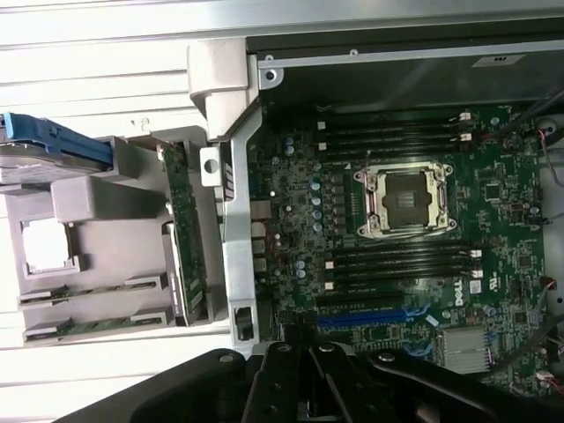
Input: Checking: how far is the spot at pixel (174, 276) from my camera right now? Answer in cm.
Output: Maybe 29.3 cm.
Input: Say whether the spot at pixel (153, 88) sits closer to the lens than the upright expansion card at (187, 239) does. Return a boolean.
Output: False
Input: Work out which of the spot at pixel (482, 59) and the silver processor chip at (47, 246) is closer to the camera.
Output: The spot at pixel (482, 59) is closer to the camera.
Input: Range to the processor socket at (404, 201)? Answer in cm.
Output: Its depth is about 35.4 cm.
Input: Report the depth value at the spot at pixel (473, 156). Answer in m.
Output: Estimated at 0.357 m.
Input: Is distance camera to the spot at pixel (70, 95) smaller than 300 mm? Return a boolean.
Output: False
